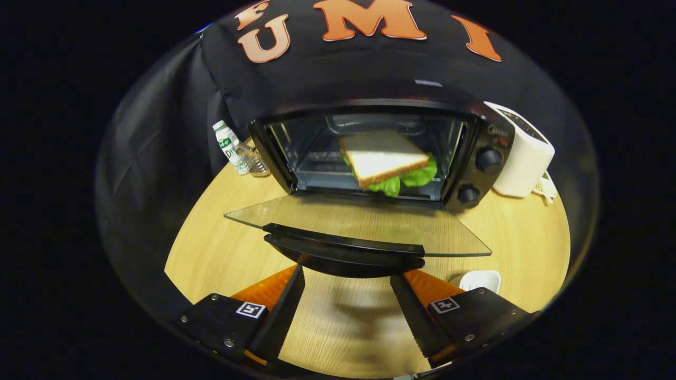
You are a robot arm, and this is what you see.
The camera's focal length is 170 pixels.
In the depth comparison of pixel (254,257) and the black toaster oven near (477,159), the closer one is the black toaster oven near (477,159).
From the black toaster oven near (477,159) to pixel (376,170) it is 4.8 in.
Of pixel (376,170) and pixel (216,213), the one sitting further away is pixel (216,213).
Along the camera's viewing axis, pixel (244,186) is 15.9 in out.
